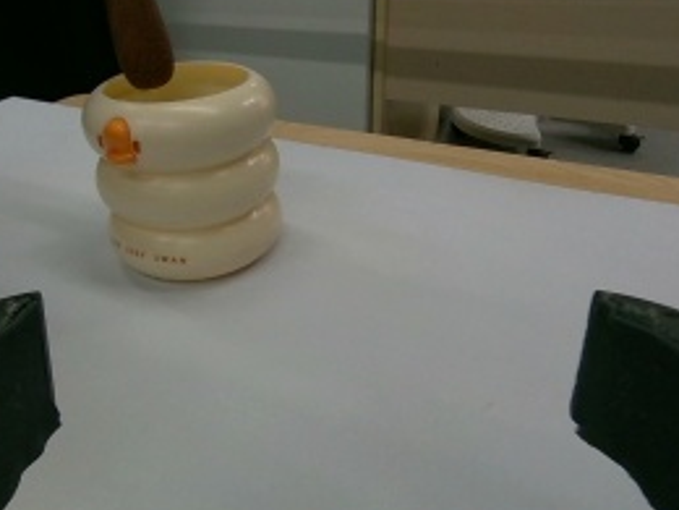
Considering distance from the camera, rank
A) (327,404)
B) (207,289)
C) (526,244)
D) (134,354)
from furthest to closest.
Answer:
(526,244) > (207,289) > (134,354) > (327,404)

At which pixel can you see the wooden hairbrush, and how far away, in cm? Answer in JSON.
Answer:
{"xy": [134, 22], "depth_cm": 27.2}

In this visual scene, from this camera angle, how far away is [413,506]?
0.198m

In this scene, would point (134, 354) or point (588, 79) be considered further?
point (588, 79)

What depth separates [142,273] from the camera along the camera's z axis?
1.010ft

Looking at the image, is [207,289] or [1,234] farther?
[1,234]

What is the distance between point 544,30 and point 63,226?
1.262 m

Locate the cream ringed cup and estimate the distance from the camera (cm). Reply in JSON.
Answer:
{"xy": [186, 176], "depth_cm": 27.7}

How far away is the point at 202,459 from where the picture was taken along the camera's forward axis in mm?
211

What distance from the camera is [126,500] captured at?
193 mm

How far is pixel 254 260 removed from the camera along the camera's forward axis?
0.317 metres

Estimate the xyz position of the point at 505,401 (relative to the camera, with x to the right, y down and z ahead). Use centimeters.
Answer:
(6.7, 6.0, 24.1)

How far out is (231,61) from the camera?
168.3cm

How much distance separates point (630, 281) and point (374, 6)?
51.25 inches

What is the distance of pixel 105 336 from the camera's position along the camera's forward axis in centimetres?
26.9

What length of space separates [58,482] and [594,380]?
7.42 inches

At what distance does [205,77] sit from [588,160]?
6.029ft

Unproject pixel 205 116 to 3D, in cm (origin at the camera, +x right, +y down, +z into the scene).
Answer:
(-6.4, -6.6, 26.5)

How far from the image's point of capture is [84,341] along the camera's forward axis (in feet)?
0.874
